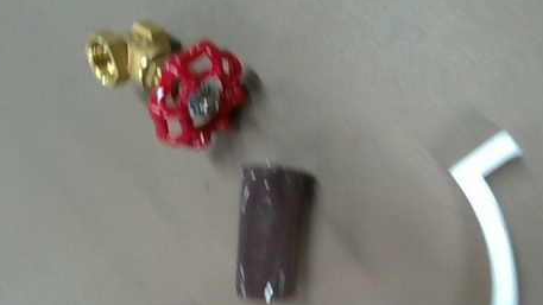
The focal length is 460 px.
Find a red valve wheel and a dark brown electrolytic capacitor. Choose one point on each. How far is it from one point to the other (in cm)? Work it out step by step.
Red valve wheel: pixel (200, 89), depth: about 20.1 cm
Dark brown electrolytic capacitor: pixel (276, 194), depth: about 20.9 cm
Difference across the image: about 5.6 cm
Depth difference = 20.9 - 20.1 = 0.8 cm
Total distance = sqrt(difference across the image^2 + depth difference^2) = sqrt(5.6^2 + 0.8^2) = 5.7 cm
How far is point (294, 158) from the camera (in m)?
0.23
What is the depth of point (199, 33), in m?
0.24
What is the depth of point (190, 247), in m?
0.25
